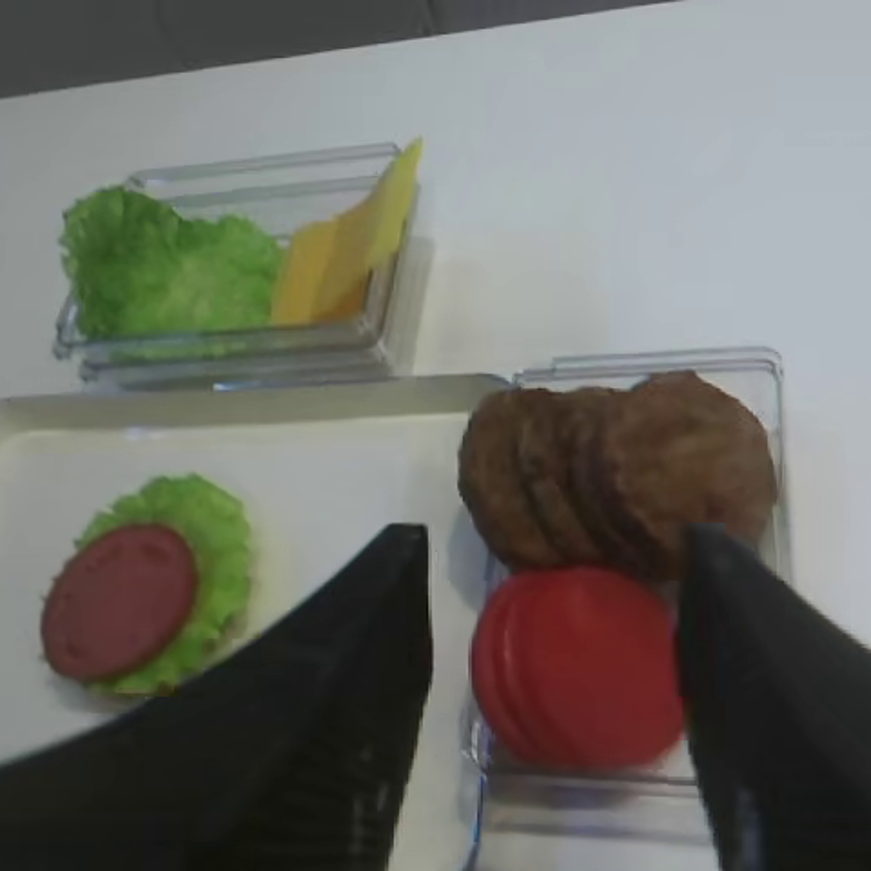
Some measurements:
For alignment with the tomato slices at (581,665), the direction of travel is right.
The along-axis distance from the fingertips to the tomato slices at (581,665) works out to 19.0 cm.
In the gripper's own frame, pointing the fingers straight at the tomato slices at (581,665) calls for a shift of 1.2 cm right and 16.0 cm down.
